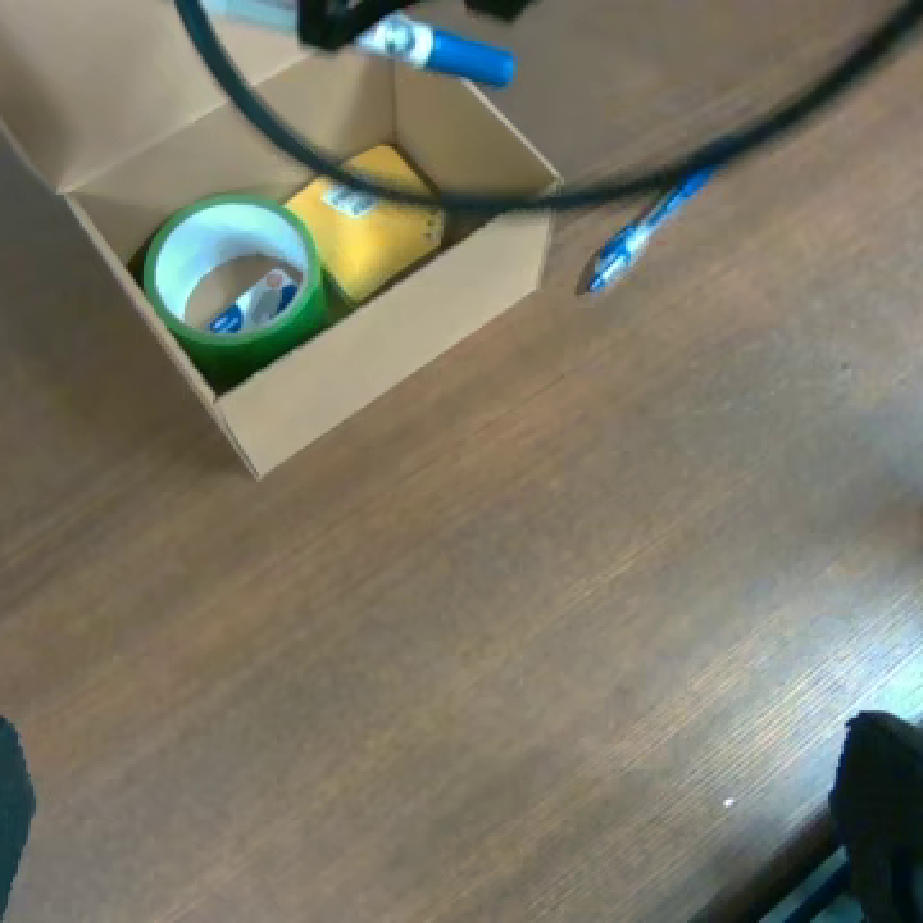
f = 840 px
sideways alignment to the pen at x=614, y=257:
Right 98 mm
finger alignment to the cardboard box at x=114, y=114:
Left 154 mm, up 48 mm
the tape roll L-R distance from jaws:
Left 117 mm
the tape roll observed depth:
453 mm
the cardboard box distance from viewpoint:
388 mm
depth to the pen at x=614, y=257:
476 mm
